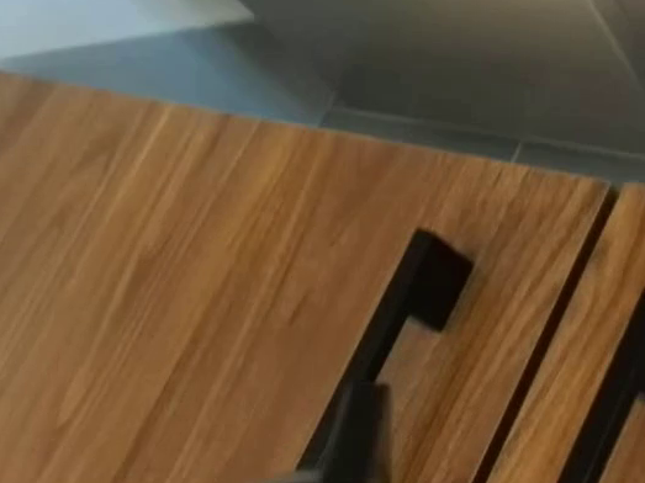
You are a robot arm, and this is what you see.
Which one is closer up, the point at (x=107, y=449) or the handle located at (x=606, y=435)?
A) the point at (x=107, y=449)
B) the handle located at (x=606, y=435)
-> B)
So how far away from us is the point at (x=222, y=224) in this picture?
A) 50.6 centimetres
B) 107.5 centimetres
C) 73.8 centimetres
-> A)
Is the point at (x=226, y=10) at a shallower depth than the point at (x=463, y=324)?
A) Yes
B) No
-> B)
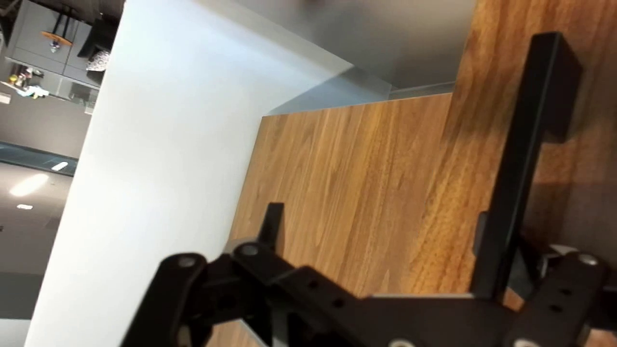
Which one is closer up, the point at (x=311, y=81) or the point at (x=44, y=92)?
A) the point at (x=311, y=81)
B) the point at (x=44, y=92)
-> A)
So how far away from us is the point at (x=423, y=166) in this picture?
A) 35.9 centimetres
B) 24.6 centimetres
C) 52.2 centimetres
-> A)
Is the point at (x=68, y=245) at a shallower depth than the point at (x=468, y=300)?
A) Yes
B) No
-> B)
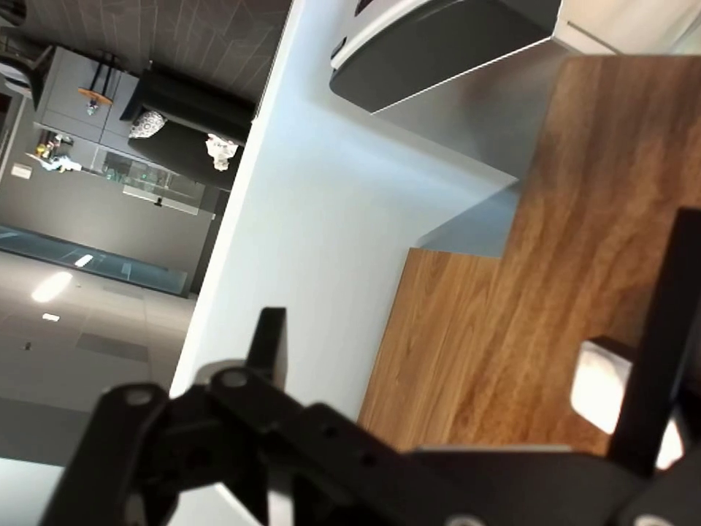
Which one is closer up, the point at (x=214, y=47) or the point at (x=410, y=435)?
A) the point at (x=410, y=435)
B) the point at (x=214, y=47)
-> A)
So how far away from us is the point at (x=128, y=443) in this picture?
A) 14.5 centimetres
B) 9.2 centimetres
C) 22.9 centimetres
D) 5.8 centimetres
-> B)
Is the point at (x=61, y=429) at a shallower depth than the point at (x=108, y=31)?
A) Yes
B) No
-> A)
